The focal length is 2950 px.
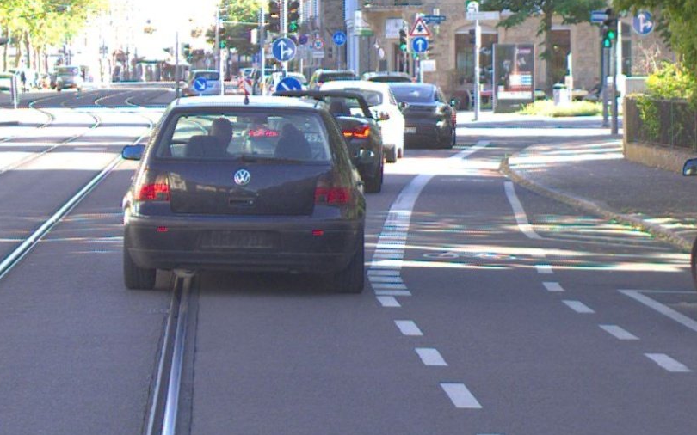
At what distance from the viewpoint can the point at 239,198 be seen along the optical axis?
19.9 meters

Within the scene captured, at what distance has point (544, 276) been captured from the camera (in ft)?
75.4

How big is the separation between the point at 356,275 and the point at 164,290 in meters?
1.41

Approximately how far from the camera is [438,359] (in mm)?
16058

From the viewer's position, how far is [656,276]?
921 inches

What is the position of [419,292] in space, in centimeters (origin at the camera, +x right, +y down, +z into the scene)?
(50, 53, 2110)

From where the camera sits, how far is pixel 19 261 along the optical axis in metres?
24.0

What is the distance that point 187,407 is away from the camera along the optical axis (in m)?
14.0

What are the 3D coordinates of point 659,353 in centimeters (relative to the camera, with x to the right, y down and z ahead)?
(176, 76, 1677)

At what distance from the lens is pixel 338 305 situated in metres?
19.7

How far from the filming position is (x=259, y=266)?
1997cm

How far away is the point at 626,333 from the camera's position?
1814cm

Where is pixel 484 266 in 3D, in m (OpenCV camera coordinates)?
(1.10, 0.40, 23.84)
